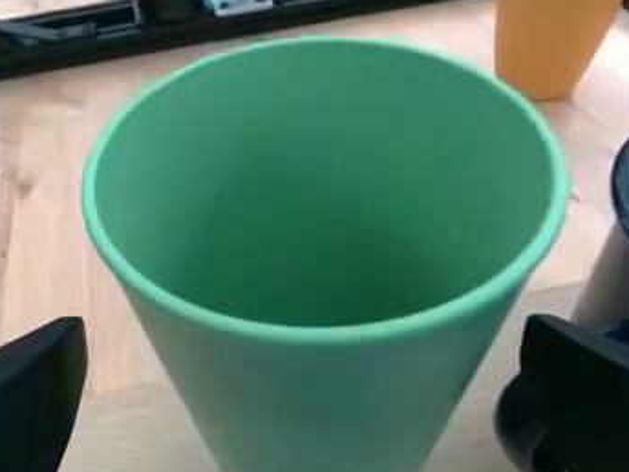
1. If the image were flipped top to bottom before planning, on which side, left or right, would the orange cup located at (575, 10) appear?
right
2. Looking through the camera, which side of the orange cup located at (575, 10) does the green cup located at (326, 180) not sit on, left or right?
right
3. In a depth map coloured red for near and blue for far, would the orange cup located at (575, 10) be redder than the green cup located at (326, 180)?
no
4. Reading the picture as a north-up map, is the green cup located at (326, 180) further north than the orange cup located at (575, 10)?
no
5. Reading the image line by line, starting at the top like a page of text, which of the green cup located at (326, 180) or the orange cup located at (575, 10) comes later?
the green cup
